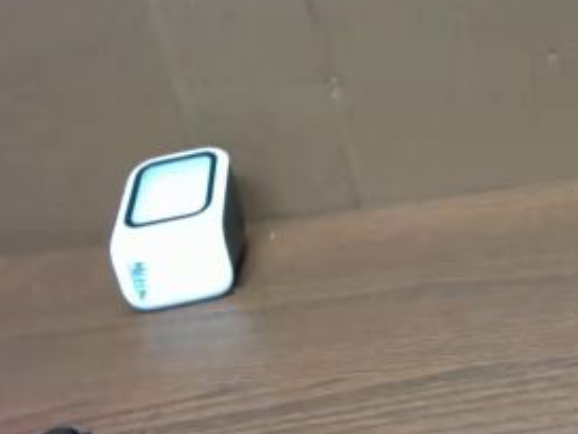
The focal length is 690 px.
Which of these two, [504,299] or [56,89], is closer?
[504,299]

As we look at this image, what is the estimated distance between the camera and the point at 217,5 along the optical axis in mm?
617

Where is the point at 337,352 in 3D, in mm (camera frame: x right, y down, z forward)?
(33, 89, 453)

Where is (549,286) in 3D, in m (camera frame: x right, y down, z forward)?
(0.177, 0.048, 0.446)

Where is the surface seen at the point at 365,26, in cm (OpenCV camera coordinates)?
(6.7, -16.3, 58.7)

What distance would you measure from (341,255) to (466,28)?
21.8 cm

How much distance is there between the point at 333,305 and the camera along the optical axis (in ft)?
1.671

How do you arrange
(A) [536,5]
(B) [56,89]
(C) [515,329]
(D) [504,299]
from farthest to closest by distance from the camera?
(B) [56,89] → (A) [536,5] → (D) [504,299] → (C) [515,329]

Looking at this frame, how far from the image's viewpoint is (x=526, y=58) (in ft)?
1.827

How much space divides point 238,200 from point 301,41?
5.94 inches

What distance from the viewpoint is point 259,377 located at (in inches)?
17.82

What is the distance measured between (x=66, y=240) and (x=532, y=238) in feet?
1.620

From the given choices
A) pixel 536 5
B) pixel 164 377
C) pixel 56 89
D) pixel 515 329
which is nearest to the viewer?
pixel 515 329

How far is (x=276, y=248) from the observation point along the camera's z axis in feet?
2.057

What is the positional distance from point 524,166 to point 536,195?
0.036 metres

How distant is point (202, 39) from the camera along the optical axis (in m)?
0.635

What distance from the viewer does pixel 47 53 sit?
0.685 metres

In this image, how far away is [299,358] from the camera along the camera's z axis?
1.505ft

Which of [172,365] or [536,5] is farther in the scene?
[536,5]

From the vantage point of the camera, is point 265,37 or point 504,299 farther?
point 265,37

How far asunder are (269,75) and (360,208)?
0.149m

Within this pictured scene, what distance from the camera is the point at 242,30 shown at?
62.0 centimetres

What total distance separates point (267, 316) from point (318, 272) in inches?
2.51
